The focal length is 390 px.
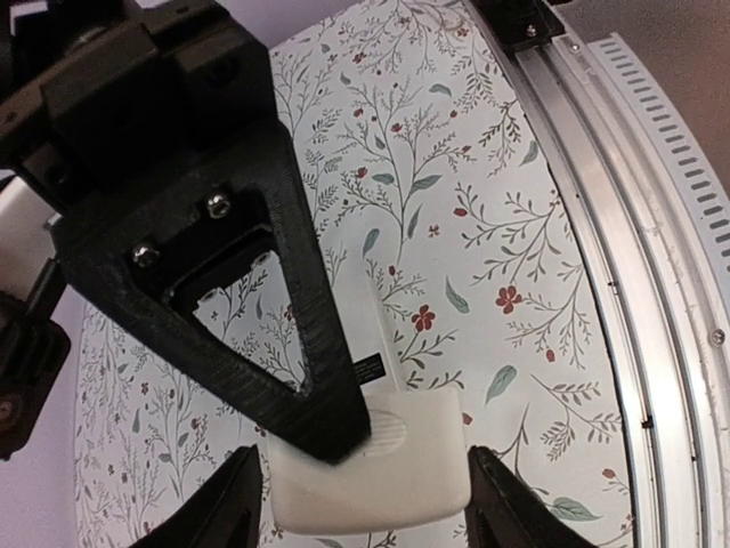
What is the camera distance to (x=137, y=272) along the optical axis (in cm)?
8.0

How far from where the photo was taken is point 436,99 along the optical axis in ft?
1.137

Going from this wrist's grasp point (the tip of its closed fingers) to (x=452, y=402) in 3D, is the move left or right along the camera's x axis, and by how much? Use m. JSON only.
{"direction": "right", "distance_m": 0.022}

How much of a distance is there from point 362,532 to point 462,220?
248 millimetres

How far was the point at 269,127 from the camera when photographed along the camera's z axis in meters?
0.087

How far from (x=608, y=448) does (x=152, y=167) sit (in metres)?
0.266

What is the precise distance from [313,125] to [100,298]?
0.381 m

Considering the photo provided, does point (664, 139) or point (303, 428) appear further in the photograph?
point (664, 139)

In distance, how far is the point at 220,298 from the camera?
1.280 feet

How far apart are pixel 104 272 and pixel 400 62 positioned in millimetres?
402

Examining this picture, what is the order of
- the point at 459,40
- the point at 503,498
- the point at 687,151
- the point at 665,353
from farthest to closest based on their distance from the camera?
1. the point at 459,40
2. the point at 687,151
3. the point at 665,353
4. the point at 503,498

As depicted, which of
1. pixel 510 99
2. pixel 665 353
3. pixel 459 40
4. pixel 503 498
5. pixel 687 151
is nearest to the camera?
pixel 503 498

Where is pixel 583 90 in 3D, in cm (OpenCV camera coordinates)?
(19.1, -15.3, 27.5)

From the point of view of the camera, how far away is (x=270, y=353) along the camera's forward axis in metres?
0.334

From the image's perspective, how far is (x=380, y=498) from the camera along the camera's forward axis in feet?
0.263

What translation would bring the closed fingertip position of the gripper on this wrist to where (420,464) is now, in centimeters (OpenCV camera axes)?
(1.4, -0.6, -0.9)

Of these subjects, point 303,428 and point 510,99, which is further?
point 510,99

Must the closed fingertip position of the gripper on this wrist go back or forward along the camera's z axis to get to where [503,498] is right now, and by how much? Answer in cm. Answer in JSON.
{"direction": "back", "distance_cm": 2.6}

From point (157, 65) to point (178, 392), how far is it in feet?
1.282

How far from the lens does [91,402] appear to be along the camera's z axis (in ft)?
1.524

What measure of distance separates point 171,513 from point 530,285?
41.3 cm

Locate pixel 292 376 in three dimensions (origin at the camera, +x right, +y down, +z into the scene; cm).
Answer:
(-5.8, 9.1, 31.5)

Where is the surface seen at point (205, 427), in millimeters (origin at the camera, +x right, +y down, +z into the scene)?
(-153, 157, 341)

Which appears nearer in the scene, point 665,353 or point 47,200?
point 47,200

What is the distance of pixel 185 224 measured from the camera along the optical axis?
3.26 inches

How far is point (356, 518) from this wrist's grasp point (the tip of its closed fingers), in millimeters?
16

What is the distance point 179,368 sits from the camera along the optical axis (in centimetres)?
7.9
